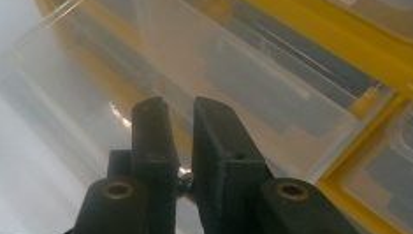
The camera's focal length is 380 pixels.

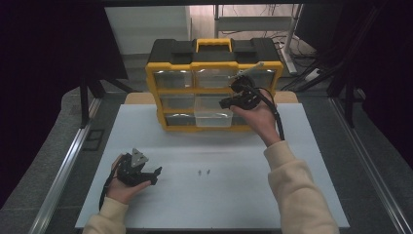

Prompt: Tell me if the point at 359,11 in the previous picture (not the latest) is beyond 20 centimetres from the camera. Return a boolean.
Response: False

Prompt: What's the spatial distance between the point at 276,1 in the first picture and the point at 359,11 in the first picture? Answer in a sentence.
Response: The point at 276,1 in the first picture and the point at 359,11 in the first picture sit about 2.6 centimetres from each other.

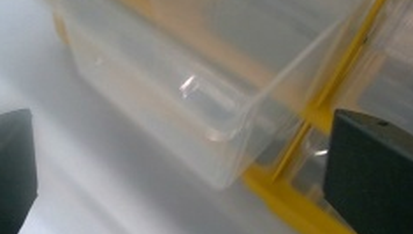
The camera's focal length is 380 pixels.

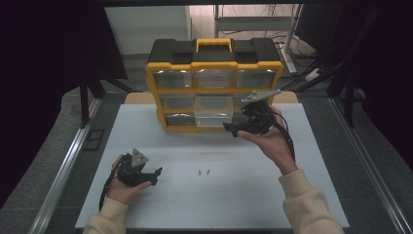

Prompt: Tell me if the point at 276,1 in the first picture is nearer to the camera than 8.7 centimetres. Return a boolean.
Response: False

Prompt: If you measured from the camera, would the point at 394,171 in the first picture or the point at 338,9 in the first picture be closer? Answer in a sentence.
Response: From the camera's viewpoint, the closer of the point at 394,171 in the first picture and the point at 338,9 in the first picture is the point at 338,9 in the first picture.

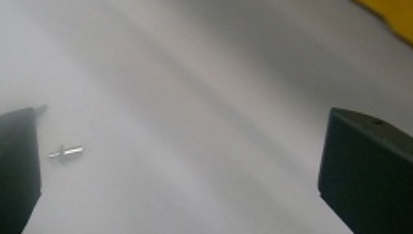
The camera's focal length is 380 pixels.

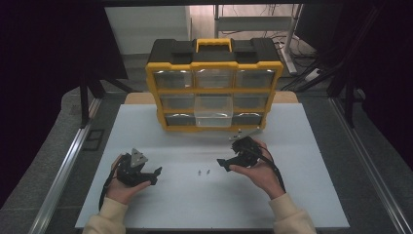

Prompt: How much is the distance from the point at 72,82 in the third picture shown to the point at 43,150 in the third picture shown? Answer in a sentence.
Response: The segment joining the point at 72,82 in the third picture shown and the point at 43,150 in the third picture shown has a length of 8.0 centimetres.

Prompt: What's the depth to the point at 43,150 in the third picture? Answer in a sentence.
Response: The distance from the camera to the point at 43,150 in the third picture comes out to 32.2 centimetres.

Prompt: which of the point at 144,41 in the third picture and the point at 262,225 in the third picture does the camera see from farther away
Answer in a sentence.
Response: Between the point at 262,225 in the third picture and the point at 144,41 in the third picture, the one that lies farther from the camera is the point at 262,225 in the third picture.

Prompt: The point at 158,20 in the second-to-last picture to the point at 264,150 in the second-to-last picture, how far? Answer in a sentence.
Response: distance from the point at 158,20 in the second-to-last picture to the point at 264,150 in the second-to-last picture is roughly 9.7 centimetres

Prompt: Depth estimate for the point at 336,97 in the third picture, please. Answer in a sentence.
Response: The point at 336,97 in the third picture is at a depth of 21.6 centimetres.

